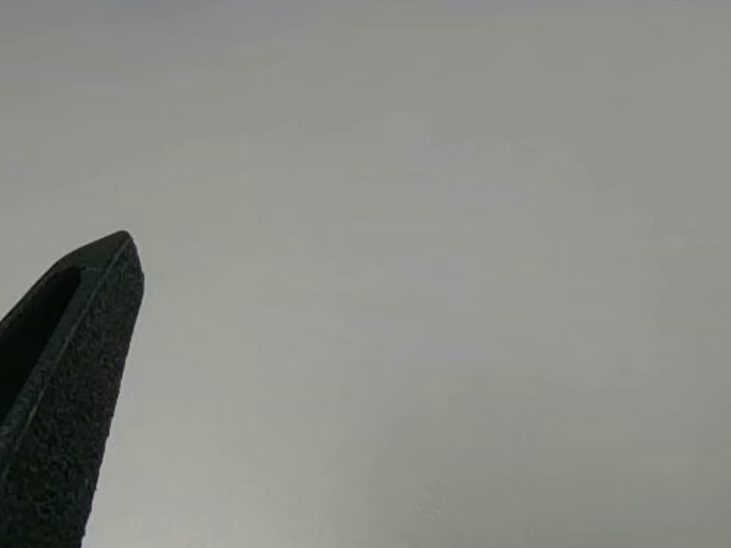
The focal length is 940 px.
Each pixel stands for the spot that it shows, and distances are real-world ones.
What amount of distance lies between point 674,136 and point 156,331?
0.608 ft

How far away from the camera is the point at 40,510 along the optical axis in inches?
3.61

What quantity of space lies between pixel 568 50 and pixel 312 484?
213 millimetres

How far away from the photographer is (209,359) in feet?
0.902

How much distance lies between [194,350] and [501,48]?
18.0 cm

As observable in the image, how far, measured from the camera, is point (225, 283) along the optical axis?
29.7 cm

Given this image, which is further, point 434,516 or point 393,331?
point 393,331

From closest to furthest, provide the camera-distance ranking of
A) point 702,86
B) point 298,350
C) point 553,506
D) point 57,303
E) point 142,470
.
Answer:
point 57,303
point 553,506
point 142,470
point 298,350
point 702,86

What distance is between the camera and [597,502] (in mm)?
226

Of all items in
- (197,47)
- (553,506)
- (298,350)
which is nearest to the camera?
(553,506)

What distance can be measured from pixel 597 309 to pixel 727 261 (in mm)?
44

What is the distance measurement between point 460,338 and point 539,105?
0.380 ft

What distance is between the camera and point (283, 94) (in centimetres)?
36.9

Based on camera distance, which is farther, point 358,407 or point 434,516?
point 358,407

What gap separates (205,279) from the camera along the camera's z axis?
29.9 centimetres

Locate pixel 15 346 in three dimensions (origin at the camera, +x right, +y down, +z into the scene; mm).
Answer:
(-36, 8, 100)

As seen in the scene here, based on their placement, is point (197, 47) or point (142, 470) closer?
point (142, 470)

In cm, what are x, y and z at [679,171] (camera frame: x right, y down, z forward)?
(10.5, -3.4, 30.9)

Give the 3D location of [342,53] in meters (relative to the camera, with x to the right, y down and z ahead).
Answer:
(-0.009, -0.089, 0.385)

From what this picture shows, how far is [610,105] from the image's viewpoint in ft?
1.110

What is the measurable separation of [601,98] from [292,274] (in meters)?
0.135

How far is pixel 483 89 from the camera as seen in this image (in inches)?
13.97

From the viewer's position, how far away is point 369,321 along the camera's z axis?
0.912ft
